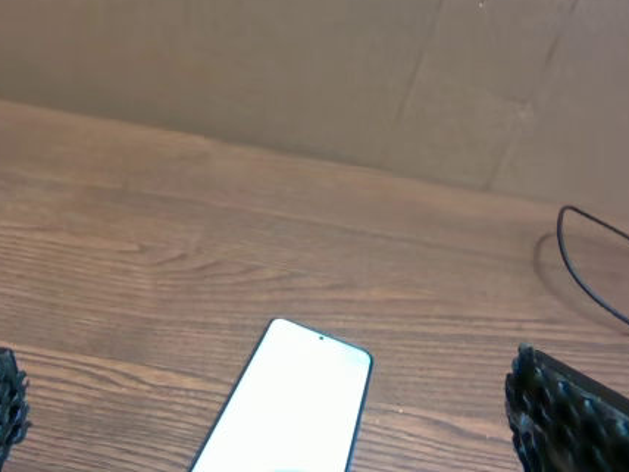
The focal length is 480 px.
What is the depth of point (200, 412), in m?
0.274
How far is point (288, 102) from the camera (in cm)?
59.7
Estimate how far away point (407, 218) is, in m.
0.521
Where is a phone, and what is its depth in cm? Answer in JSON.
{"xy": [285, 428], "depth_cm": 26.6}
